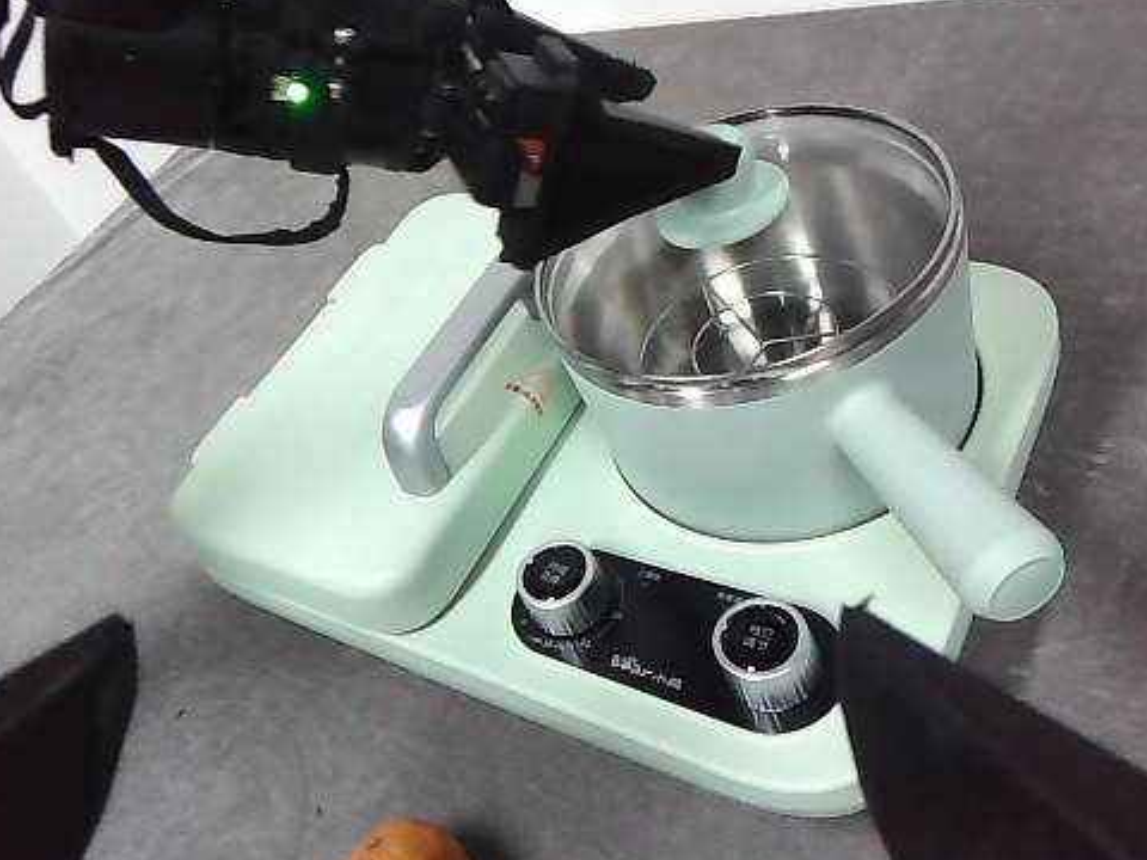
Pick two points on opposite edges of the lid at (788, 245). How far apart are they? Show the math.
Real size ≈ 15.1 cm
Endpoints: (606, 386), (928, 139)
Apparent size = √((928 - 606)² + (386 - 139)²) = 406 px
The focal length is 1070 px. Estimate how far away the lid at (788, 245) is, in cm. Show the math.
Depth = focal length × real size / apparent size = 1070 × 15.1 / 406 = 39.8 cm
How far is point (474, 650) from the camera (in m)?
0.44
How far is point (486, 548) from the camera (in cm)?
46.9
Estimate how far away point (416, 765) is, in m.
0.47
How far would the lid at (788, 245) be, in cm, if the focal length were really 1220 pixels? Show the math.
Depth = focal length × real size / apparent size = 1220 × 15.1 / 406 = 45.4 cm
